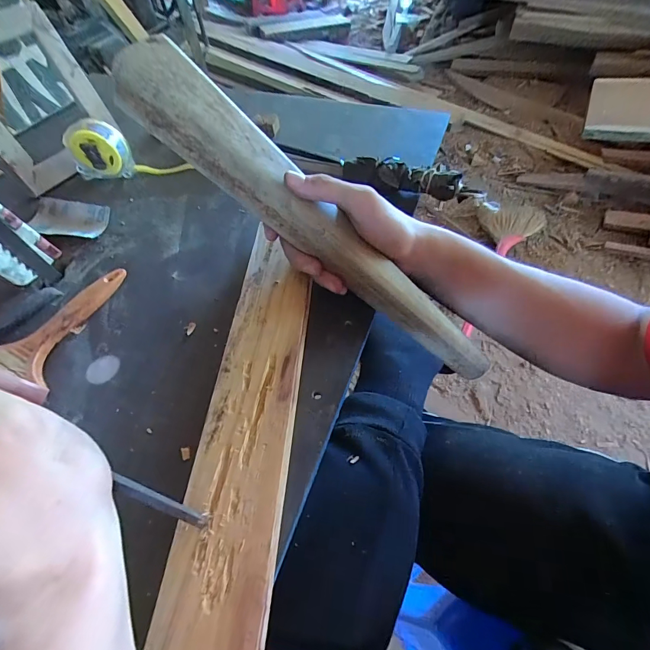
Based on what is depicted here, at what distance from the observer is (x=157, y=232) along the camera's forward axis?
1.322 feet

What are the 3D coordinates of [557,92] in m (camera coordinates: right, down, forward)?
(1.077, -1.074, 1.690)

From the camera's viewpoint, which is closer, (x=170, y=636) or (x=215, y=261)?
(x=170, y=636)

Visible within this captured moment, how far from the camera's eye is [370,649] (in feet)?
0.901

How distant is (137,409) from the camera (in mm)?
287

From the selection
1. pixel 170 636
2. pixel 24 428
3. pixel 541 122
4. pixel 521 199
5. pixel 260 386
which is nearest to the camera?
pixel 24 428

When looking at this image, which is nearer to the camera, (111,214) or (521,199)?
(111,214)

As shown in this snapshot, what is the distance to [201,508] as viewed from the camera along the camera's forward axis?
0.726 feet

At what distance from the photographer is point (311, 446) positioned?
26.3 centimetres

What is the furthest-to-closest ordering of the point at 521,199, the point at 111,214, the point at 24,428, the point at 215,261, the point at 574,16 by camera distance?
the point at 521,199
the point at 574,16
the point at 111,214
the point at 215,261
the point at 24,428

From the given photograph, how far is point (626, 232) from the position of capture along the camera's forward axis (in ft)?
4.204

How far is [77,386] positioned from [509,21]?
2.210m

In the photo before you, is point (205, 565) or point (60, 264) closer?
point (205, 565)

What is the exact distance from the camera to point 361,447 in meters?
0.376

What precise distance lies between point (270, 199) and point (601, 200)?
1.583 metres

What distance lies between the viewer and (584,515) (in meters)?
0.366

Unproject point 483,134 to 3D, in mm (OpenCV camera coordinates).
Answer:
(731, -875, 1682)

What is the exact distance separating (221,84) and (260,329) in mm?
2364

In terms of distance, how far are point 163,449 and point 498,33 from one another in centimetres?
221.5

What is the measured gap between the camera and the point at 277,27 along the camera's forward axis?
2.305 metres

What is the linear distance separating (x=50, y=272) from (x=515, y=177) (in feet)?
5.576

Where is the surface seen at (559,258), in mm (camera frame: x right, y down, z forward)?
(842, -237, 1314)

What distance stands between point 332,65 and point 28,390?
91.03 inches
